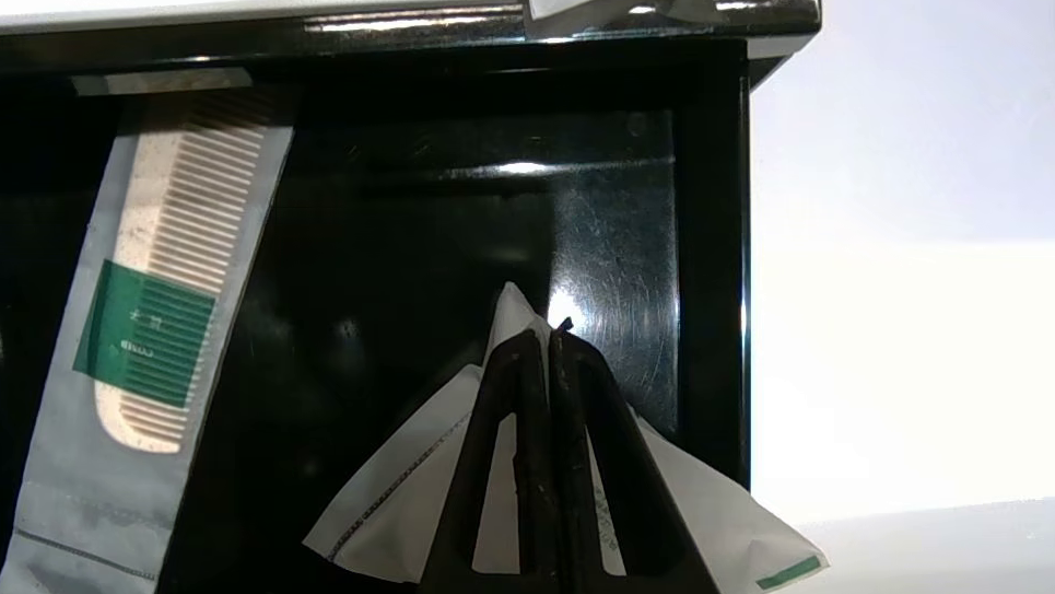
Q1. Would it be wrong to say the packaged comb is in the left half of the picture?
A1. no

Q2. With the gripper at the image centre, which of its sides is more likely to bump the packaged comb, right or left?
A2. left

